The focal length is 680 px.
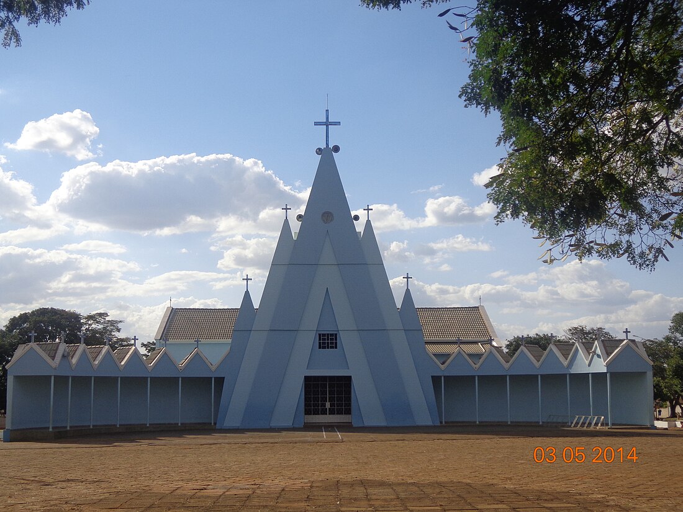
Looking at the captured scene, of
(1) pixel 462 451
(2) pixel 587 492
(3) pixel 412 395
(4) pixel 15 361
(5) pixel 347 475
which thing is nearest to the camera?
(2) pixel 587 492

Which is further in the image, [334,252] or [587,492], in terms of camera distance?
[334,252]

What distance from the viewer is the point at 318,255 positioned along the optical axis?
28125mm

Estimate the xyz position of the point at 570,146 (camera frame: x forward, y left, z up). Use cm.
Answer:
(962, -327, 156)

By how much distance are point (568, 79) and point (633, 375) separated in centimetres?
1997

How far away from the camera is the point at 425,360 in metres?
27.6

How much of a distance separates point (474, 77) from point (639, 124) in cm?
246

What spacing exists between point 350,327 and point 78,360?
1038cm

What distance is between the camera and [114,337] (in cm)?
5591

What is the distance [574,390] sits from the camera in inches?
1121

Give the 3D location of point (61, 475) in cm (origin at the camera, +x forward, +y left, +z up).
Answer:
(1230, 509, -400)

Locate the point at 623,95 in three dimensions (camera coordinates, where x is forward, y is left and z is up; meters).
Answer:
(9.36, -3.91, 2.23)

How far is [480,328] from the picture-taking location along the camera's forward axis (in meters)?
40.7

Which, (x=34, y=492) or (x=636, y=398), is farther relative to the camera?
(x=636, y=398)

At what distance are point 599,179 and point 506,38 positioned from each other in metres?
2.41

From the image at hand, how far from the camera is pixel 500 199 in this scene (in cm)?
989

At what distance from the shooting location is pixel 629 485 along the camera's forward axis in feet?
33.7

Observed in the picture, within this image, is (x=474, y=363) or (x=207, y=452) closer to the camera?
(x=207, y=452)

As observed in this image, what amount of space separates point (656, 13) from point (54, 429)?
2271 cm

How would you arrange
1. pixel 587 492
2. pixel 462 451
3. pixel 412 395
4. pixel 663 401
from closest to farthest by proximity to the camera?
pixel 587 492, pixel 462 451, pixel 412 395, pixel 663 401

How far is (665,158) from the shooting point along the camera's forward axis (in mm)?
9859

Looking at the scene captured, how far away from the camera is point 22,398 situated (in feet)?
80.8

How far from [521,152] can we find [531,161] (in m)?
0.23
